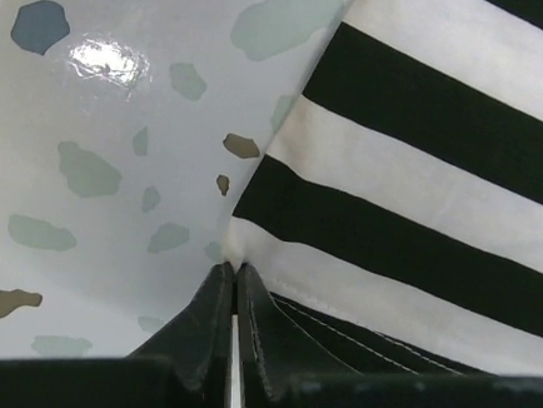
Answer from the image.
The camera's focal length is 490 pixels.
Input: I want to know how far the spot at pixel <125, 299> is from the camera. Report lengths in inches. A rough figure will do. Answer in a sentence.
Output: The range from the camera to the spot at pixel <125, 299> is 6in.
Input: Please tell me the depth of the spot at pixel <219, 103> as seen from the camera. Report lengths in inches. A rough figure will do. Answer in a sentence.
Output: The range from the camera to the spot at pixel <219, 103> is 5in.
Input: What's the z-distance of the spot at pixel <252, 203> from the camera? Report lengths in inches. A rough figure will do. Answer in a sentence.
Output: The estimated depth of the spot at pixel <252, 203> from the camera is 6in.
